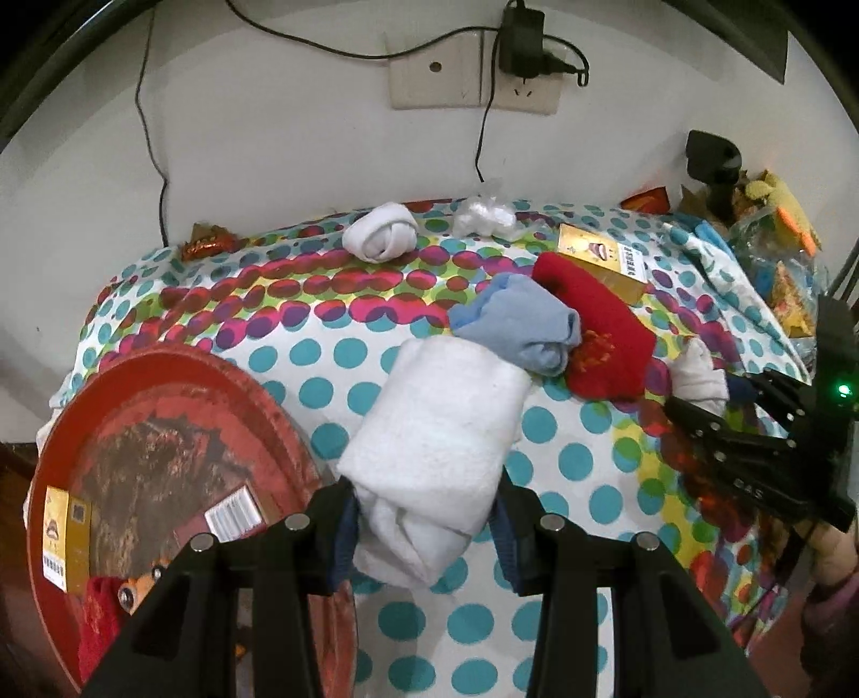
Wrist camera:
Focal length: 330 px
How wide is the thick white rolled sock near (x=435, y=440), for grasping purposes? 5 centimeters.
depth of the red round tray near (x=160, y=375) 20 centimeters.
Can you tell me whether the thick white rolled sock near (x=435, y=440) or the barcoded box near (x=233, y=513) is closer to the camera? The thick white rolled sock.
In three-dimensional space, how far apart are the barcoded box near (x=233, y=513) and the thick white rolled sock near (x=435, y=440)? 12 centimeters.
